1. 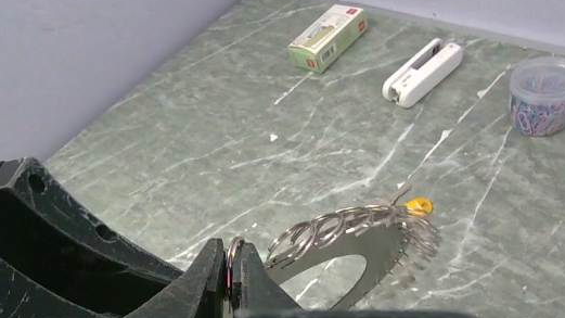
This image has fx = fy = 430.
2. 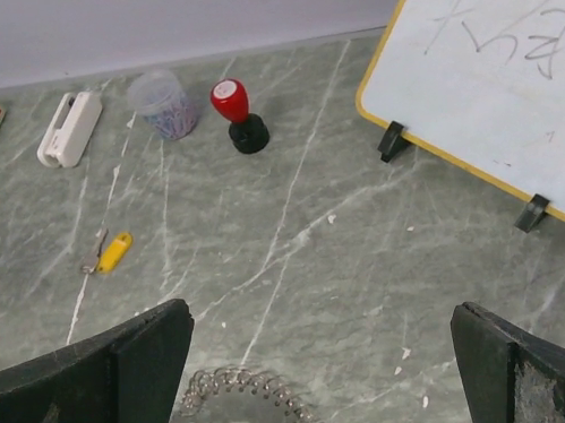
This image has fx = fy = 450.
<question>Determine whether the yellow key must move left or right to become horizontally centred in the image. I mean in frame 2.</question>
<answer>right</answer>
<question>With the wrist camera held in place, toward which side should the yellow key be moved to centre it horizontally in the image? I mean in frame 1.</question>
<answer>left</answer>
